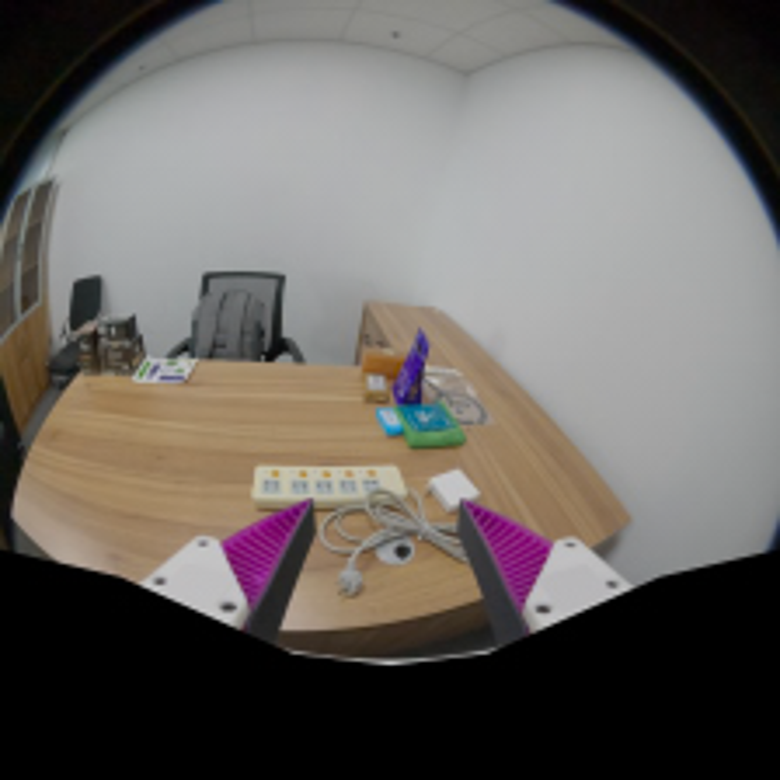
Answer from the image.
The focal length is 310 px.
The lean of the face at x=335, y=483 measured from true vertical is 89°.
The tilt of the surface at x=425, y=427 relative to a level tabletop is 5°.
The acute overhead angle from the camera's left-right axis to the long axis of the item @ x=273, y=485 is 14°.
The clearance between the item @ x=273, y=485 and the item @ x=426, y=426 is 5 inches.
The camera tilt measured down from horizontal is 31°.
